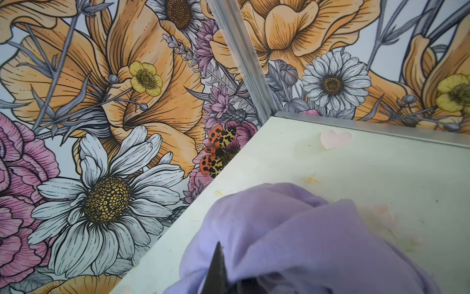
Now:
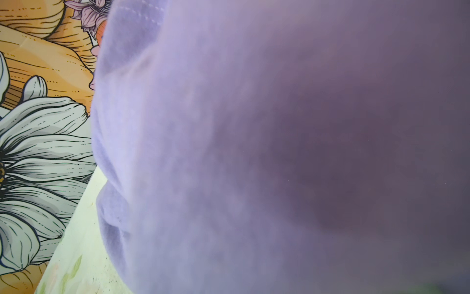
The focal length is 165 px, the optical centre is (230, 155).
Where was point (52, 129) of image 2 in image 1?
[161, 183]
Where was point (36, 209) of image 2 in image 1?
[127, 233]
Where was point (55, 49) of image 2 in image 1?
[186, 138]
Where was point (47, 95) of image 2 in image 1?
[170, 162]
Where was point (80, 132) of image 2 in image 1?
[174, 187]
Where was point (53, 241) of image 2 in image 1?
[123, 260]
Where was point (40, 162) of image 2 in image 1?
[145, 202]
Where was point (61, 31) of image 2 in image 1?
[193, 129]
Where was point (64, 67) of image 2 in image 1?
[185, 148]
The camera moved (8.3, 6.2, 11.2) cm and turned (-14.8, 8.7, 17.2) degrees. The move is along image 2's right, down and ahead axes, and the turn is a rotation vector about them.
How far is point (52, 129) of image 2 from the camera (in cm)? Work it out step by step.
Match in image 1: (161, 183)
Lens distortion: small
Without the rotation = (161, 183) rotated by (14.8, -8.7, -17.2) degrees = (138, 165)
Parallax in x = 138 - 52 = 86 px
Pixels from centre = 138 - 230 = -92 px
Depth = (focal length * move right - pixels from centre * move ahead) / parallax = (165 * 8.3 - (-92) * 11.2) / 86 = (1369.5 - (-1030.4)) / 86 = 2399.9 / 86 = 27.9 cm
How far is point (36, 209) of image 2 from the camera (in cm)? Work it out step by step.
Match in image 1: (127, 233)
Lens distortion: small, but non-square pixels can throw off triangulation
Estimated depth ≈ 29.1 cm
